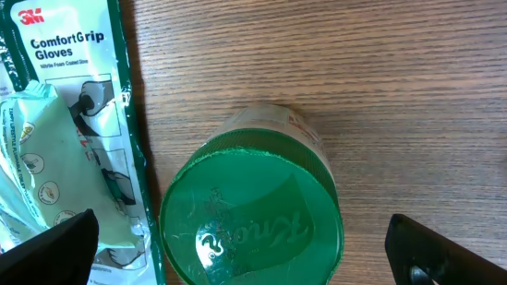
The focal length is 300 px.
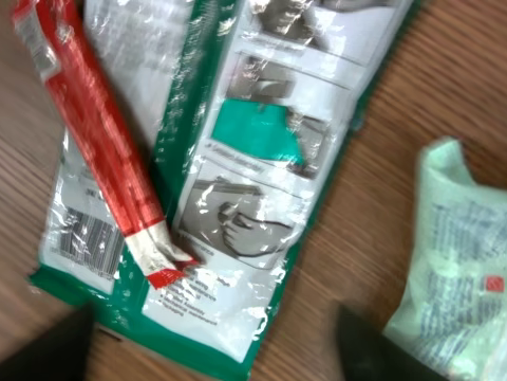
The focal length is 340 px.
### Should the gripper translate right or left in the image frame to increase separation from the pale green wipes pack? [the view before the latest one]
Right.

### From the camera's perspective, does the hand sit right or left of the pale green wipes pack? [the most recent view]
Left.

